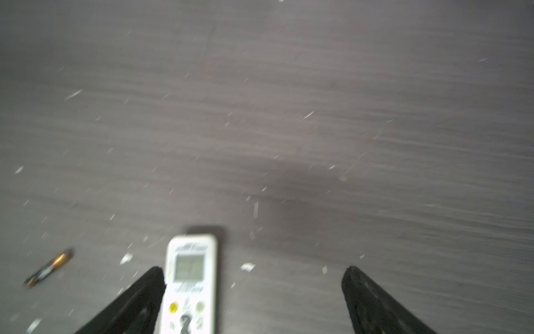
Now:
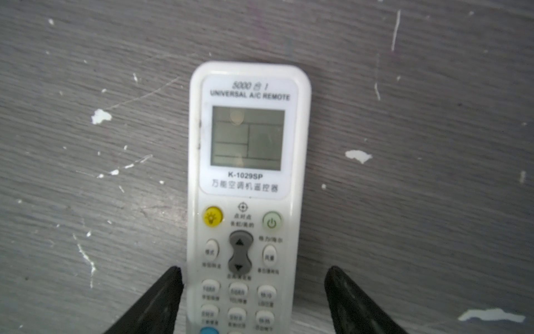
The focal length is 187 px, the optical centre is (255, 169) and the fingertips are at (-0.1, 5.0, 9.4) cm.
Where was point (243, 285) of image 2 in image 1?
out of view
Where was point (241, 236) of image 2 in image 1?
[186, 316]
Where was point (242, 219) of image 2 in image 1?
[186, 307]
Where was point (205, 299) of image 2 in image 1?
out of view
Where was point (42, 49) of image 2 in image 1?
[105, 229]
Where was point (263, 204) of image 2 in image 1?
[196, 298]
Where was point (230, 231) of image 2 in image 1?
[181, 315]
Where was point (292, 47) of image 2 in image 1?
[214, 220]
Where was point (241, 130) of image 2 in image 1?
[187, 264]
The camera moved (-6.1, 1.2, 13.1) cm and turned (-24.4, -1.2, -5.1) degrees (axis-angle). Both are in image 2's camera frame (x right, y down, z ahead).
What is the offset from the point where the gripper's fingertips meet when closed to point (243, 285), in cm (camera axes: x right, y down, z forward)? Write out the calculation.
Match in image 1: out of view, so can't triangulate
Depth by eye ≈ 8.2 cm
Right of the camera ≈ -0.5 cm
Down from the camera ≈ 4.8 cm
From the fingertips = (right, down, depth) − fingertips = (-0.5, 4.8, 8.2) − (-0.1, 5.0, 9.4) = (-0.4, -0.2, -1.2) cm
Between the fingers? yes
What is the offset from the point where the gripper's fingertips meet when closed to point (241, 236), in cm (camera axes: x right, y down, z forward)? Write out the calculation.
Match in image 1: (186, 316)
Lens distortion: small
With the camera's turn undone = (186, 316) rotated by (24.4, 1.2, 5.1) degrees = (196, 210)
Parallax in x = 196 − 241 = -45 px
Pixels from centre = 196 − 255 = -59 px
Depth = (focal length × move right − pixels from centre × move ahead) / parallax = (187 × (-6.1) − (-59) × 13.1) / (-45) = (-1140.7 − (-772.9)) / (-45) = -367.8 / (-45) = 8.2 cm
Right of the camera ≈ -0.6 cm
Down from the camera ≈ 2.7 cm
From the fingertips = (right, down, depth) − fingertips = (-0.6, 2.7, 8.2) − (-0.1, 5.0, 9.4) = (-0.5, -2.3, -1.2) cm
Between the fingers? no
